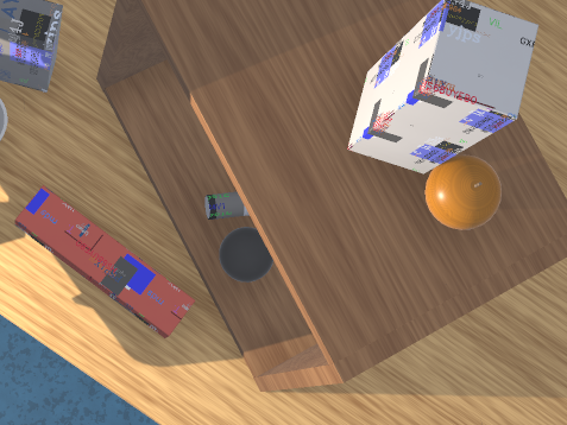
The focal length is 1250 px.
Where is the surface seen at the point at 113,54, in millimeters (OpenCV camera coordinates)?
(-162, -152, 1187)

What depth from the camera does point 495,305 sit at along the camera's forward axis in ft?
4.519

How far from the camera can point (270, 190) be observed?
996 mm

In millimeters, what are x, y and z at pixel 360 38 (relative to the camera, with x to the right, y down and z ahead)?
(64, -144, 1034)

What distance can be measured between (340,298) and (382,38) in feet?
0.724

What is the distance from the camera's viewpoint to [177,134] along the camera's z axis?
4.313ft

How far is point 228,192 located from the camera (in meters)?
1.298

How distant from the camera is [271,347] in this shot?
130.0 cm

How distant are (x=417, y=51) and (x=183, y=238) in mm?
487

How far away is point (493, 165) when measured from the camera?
1.041 m

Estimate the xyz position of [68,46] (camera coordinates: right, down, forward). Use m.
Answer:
(-0.229, -0.177, 1.322)

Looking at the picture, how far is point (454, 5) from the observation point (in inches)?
33.10

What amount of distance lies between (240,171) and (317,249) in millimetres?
88

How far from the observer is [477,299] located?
101.8 centimetres

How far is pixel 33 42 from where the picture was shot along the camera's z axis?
1144mm
